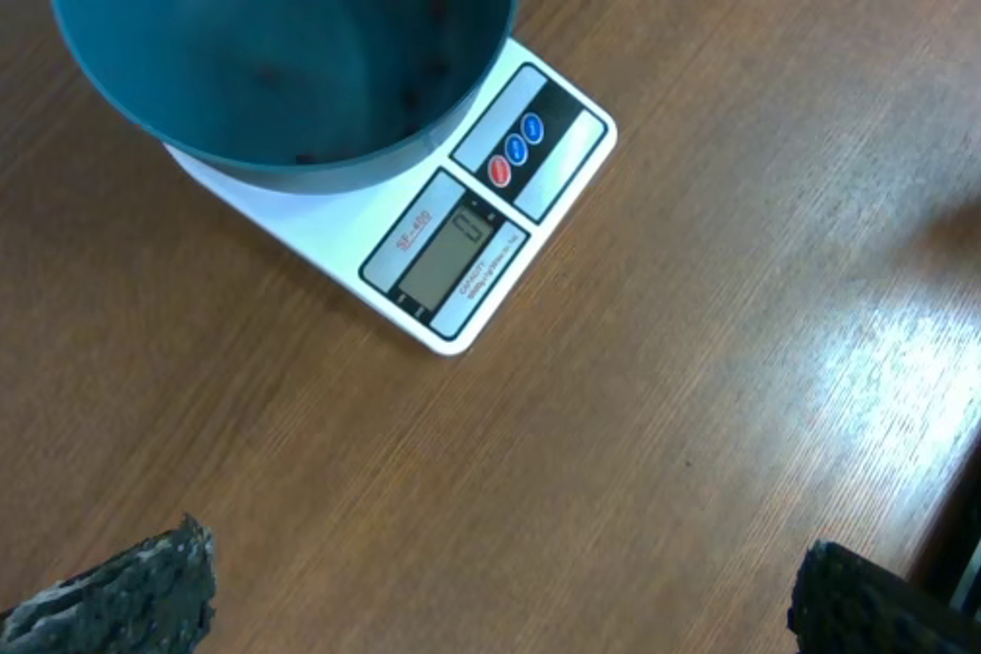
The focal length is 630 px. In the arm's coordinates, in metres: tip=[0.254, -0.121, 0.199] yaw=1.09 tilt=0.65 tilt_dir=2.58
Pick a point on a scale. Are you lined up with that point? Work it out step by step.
Scale: at (428, 240)
Going straight down, the gripper lands at: (482, 502)
Gap right in the image ≈ -0.029 m
Gap up in the image ≈ 0.123 m
Image right, in the arm's axes = (cos(yaw), sin(yaw)) = (cos(1.09), sin(1.09)) = (0.462, 0.887)
Image up, in the arm's axes = (-sin(yaw), cos(yaw)) = (-0.887, 0.462)
Move = gap right * image right + gap up * image up = -0.029 * (0.462, 0.887) + 0.123 * (-0.887, 0.462) = (-0.122, 0.031) m
Goal = tip + move = (0.254, -0.121) + (-0.122, 0.031) = (0.132, -0.090) m
Length of the move = sqrt((-0.122)^2 + 0.031^2) = 0.126 m
Lined up (within 0.02 m)? 0.126 >= 0.02, so no
